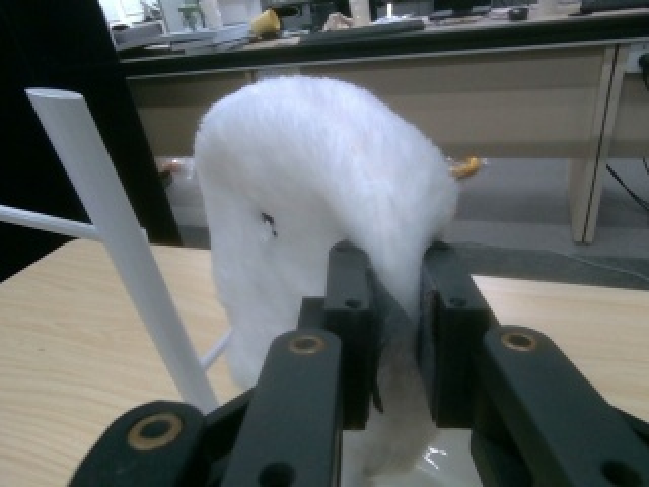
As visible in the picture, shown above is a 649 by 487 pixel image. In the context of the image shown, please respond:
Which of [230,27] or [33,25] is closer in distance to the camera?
[33,25]

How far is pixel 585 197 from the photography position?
1412mm

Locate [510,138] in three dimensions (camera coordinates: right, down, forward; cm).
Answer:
(62.2, -35.0, 144.0)

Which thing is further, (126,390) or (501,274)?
(501,274)

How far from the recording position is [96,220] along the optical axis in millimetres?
224

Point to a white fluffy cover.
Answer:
(325,193)

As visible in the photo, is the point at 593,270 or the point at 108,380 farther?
the point at 593,270

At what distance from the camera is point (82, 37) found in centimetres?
120.3

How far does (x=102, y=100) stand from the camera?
50.01 inches

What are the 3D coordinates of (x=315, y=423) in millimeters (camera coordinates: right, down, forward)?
(-1, 22, 54)

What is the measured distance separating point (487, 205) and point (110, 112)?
140.6cm

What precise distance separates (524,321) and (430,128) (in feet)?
4.192

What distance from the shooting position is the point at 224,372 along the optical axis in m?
0.394

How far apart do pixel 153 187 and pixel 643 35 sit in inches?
58.12

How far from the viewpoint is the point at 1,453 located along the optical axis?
1.180ft

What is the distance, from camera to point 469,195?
6.205 feet

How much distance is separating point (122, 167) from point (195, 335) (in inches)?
42.44

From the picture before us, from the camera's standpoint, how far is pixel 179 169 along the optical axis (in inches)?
99.86
